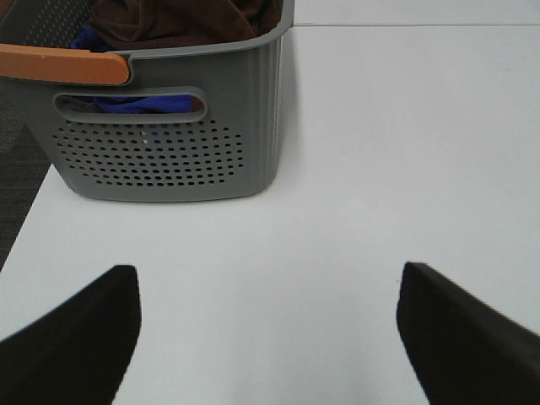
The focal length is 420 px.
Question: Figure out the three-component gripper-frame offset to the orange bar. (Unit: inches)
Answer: left by 5.6 inches, up by 1.8 inches and forward by 8.3 inches

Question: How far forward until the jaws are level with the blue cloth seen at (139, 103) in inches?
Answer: approximately 13.3 inches

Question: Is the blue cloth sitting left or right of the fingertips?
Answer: left

